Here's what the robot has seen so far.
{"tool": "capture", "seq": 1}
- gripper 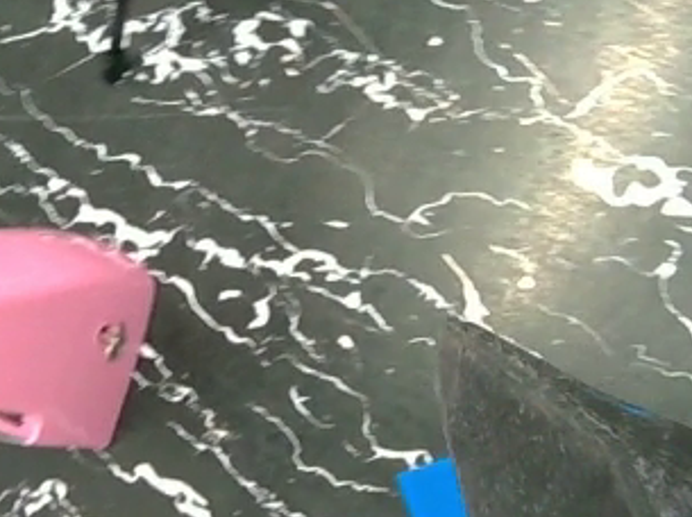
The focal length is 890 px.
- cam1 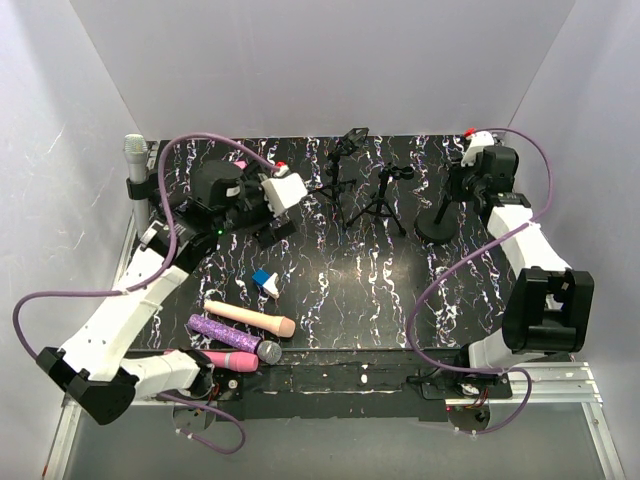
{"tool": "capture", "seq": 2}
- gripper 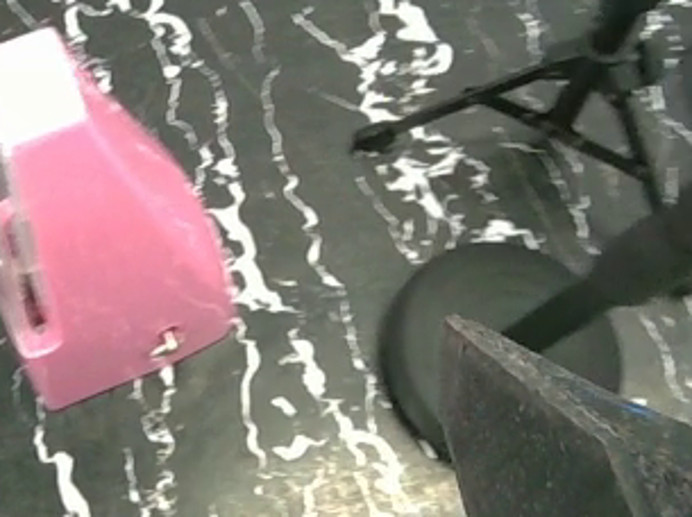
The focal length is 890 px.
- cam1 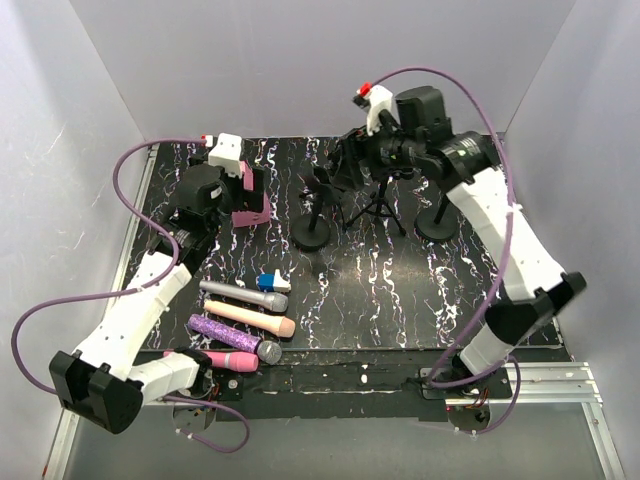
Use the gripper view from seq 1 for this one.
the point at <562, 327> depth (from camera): 426 mm
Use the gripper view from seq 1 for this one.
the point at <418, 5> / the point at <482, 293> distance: 147 mm
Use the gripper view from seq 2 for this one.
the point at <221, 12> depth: 514 mm
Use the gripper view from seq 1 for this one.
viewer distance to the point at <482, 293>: 437 mm
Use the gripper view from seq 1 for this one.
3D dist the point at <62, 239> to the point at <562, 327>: 264 mm
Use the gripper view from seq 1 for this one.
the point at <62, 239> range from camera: 484 mm
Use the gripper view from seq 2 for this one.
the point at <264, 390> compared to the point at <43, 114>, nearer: the point at <43, 114>
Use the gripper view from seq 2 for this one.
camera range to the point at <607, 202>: 488 mm
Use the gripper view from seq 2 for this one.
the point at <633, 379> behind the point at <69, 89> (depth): 190 mm
